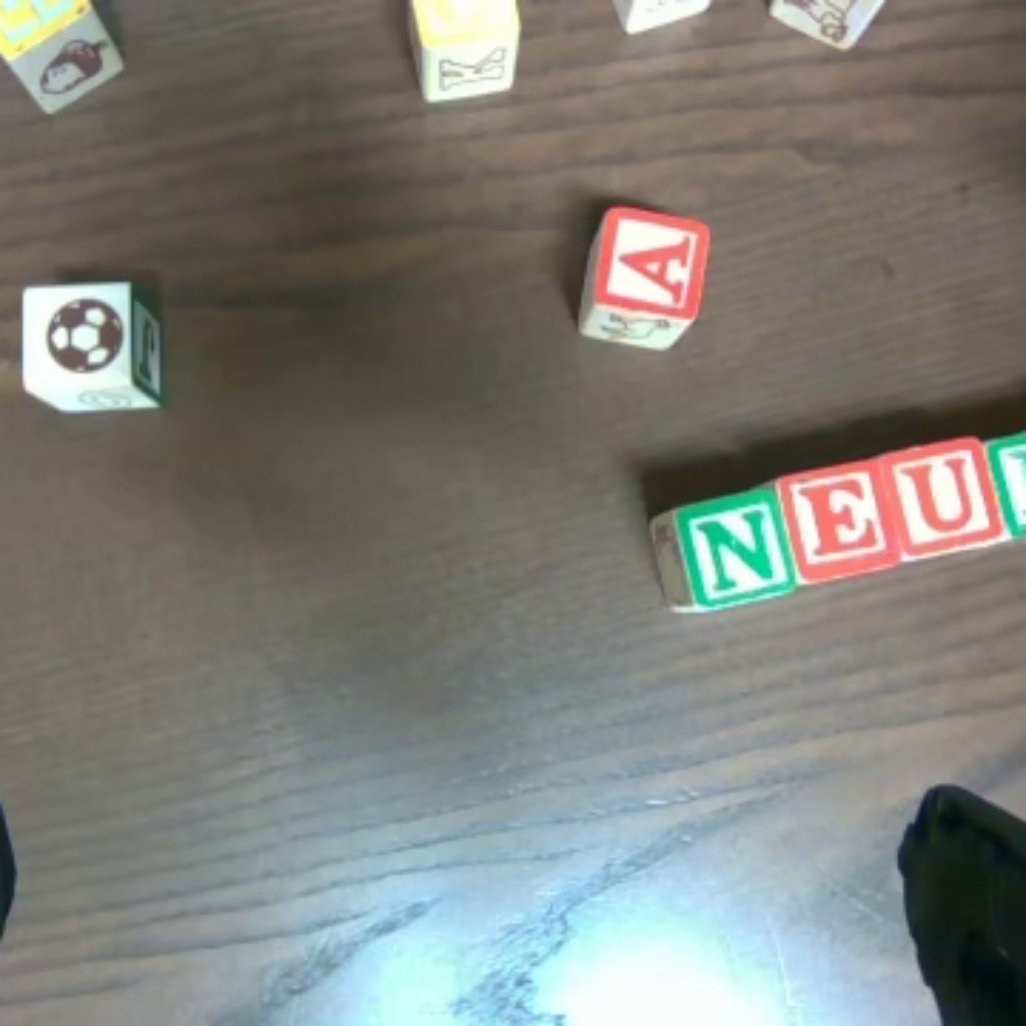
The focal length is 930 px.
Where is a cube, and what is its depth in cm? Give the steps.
Location: (645, 277)
Edge pixels: (632, 347), (659, 212)
Span in the image = √((659 − 632)² + (347 − 212)²) = 138 px
Actual span ≈ 3.9 cm
Distance from the camera = focal length × actual span ÷ span in the image = 930 × 3.9 ÷ 138 = 26.3 cm
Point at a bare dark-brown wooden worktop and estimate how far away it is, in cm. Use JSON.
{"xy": [243, 711], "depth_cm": 27.5}
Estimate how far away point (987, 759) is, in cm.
27.7
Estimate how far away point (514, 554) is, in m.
0.281
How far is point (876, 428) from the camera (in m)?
0.287
